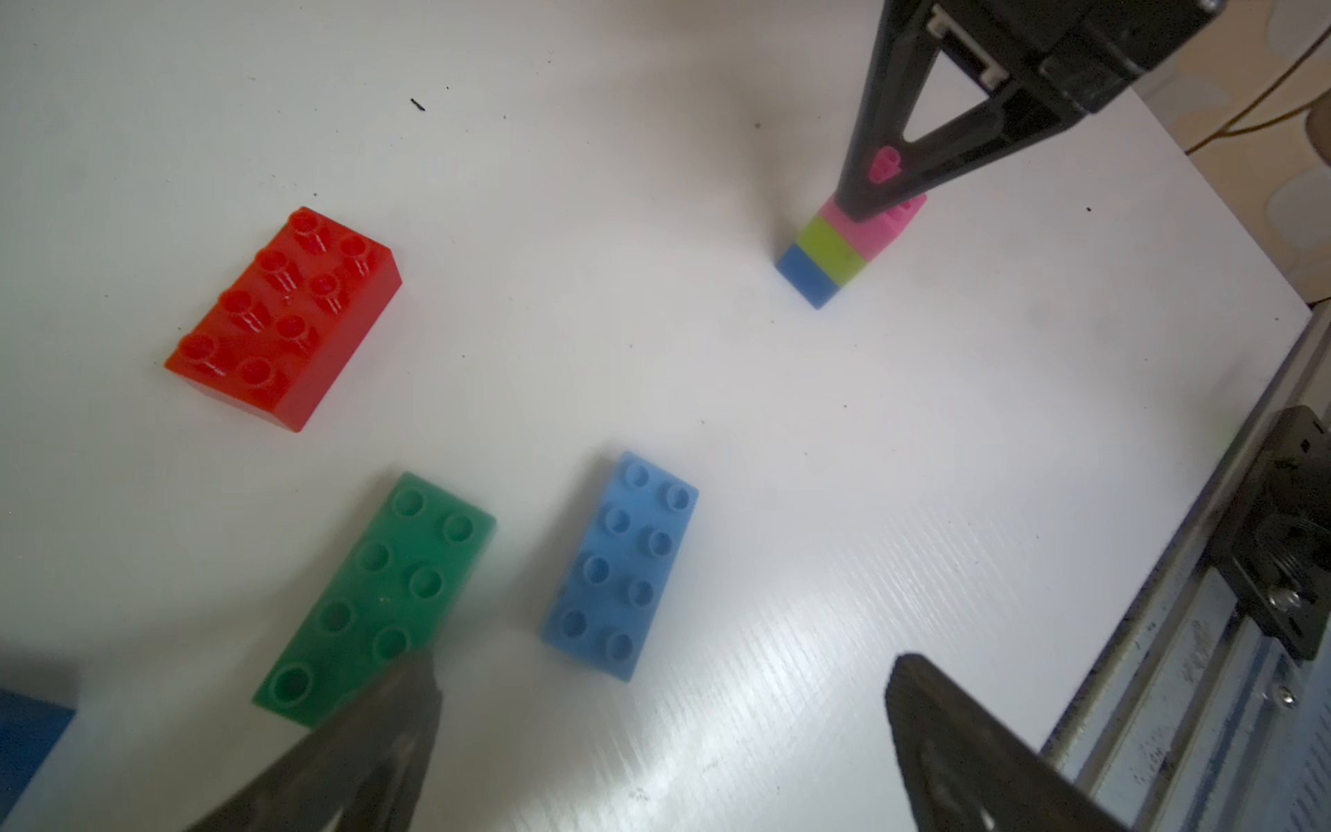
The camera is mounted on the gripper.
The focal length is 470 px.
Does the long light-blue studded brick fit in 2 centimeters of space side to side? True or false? false
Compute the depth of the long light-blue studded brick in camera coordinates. about 15.3 centimeters
